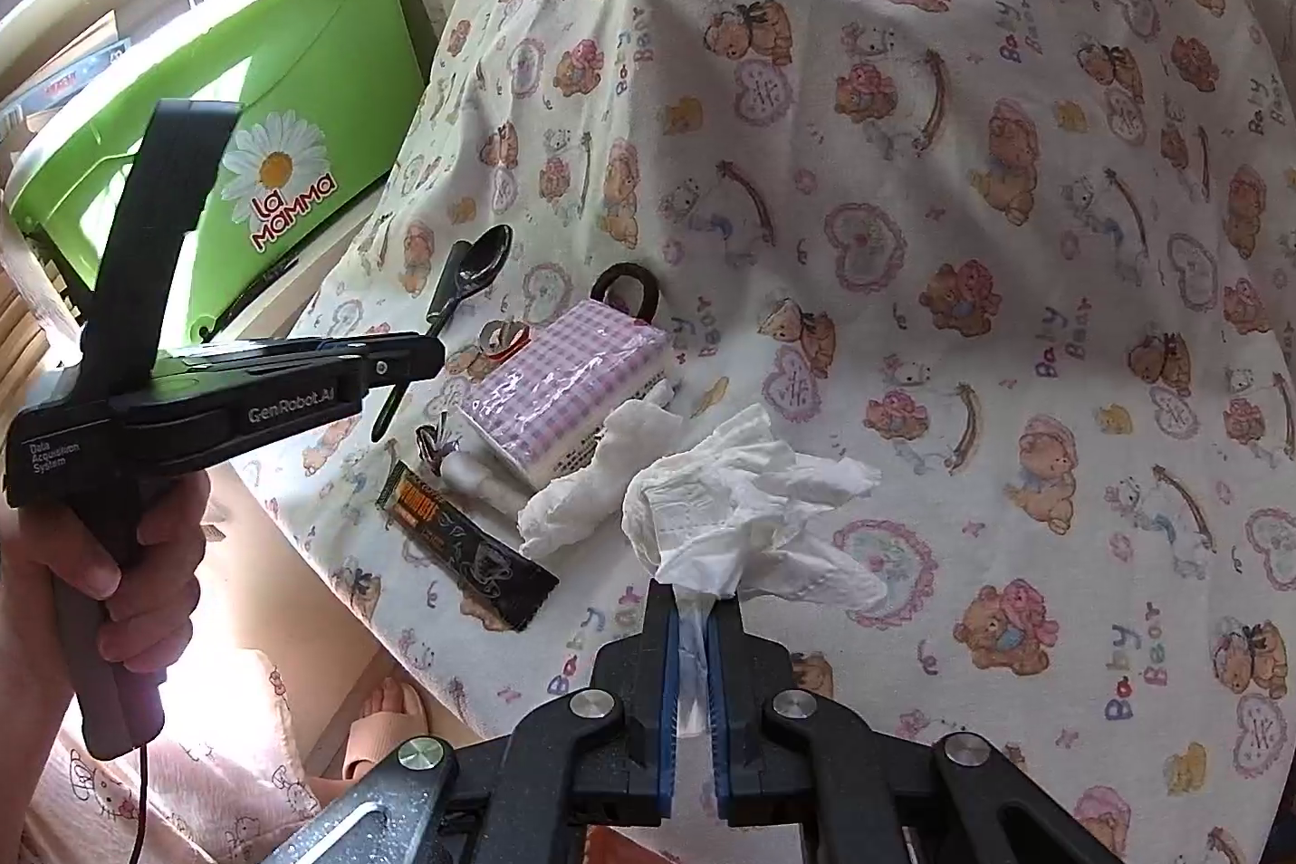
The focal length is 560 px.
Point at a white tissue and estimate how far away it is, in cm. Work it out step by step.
Position in the image: (563, 513)
Edge pixels: (525, 555), (661, 408)
Size in the image = √((661 − 525)² + (555 − 408)²) = 200 px
Actual size ≈ 6.3 cm
Distance from the camera = focal length × actual size / size in the image = 560 × 6.3 / 200 = 17.6 cm
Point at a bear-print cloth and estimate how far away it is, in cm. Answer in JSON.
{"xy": [941, 165], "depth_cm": 17.1}
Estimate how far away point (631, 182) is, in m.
0.215
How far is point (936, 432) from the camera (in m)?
0.184
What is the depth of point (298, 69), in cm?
31.6
